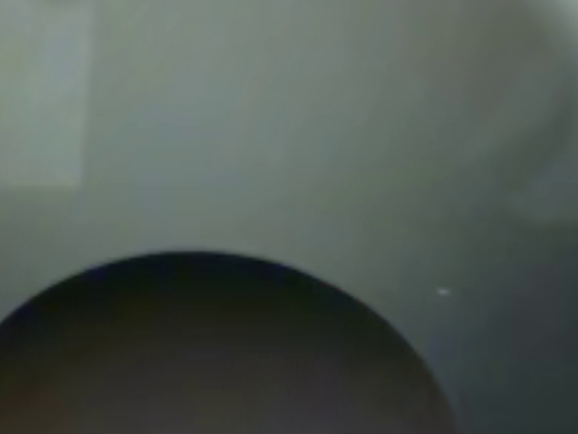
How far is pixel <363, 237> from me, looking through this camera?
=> 0.074m
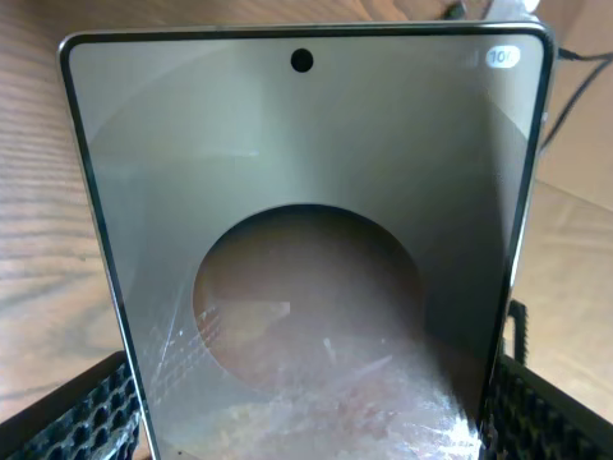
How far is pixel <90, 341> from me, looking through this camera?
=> 0.238m
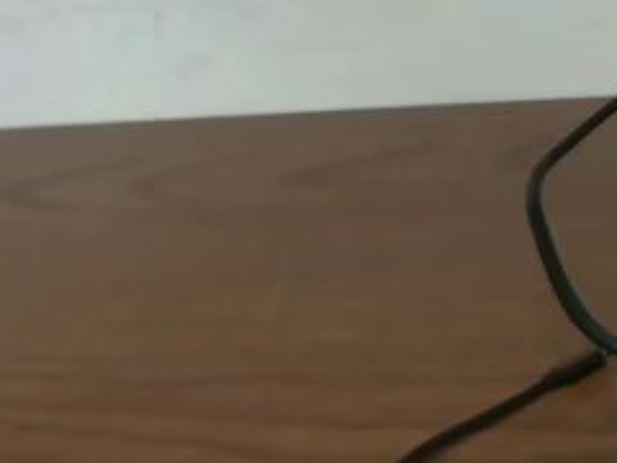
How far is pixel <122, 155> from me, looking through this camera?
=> 0.619m
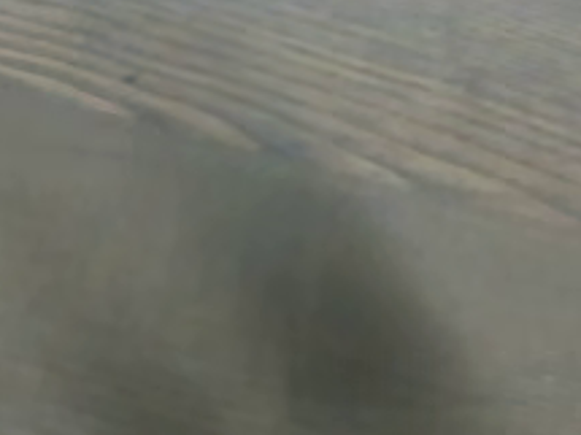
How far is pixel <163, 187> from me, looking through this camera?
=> 0.402m
